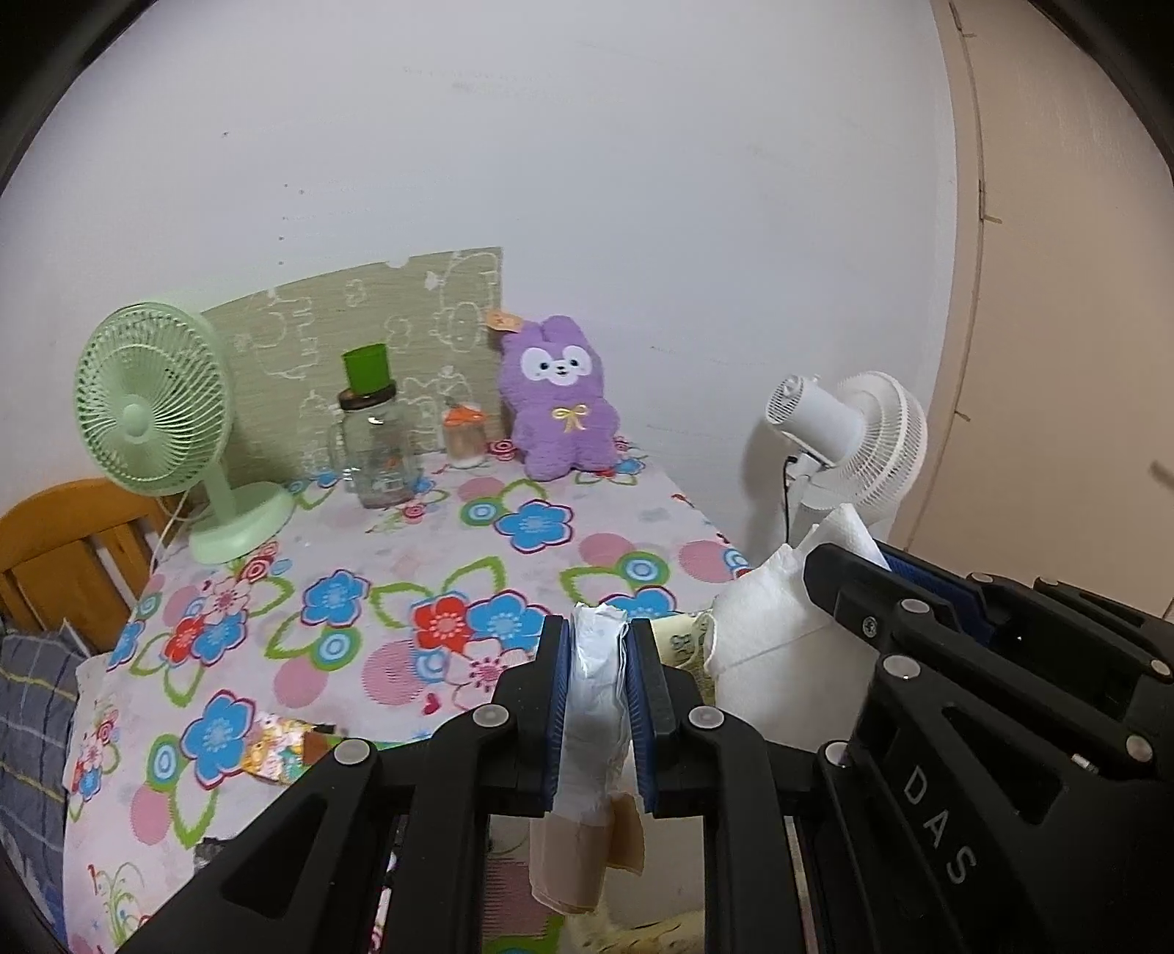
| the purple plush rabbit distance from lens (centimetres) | 53 |
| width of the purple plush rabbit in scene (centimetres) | 12 |
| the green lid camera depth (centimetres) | 43 |
